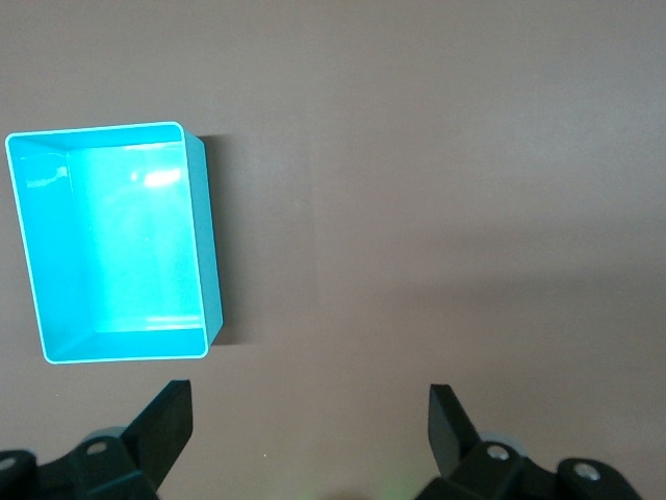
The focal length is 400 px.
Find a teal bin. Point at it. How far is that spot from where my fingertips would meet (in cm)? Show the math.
Where the fingertips would meet: at (310, 407), depth: about 16.4 cm
Teal bin: at (114, 200), depth: about 63.5 cm
Forward = object depth - fingertip depth = 63.5 - 16.4 = 47.1 cm
Right of the fingertips: about -34.1 cm
Down from the fingertips: about -14.8 cm
Straight-line distance = sqrt(forward^2 + right^2 + down^2) = sqrt(47.1^2 + (-34.1)^2 + (-14.8)^2) = 60.0 cm
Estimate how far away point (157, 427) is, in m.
0.12
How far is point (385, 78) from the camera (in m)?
0.59
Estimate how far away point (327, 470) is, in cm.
69.4
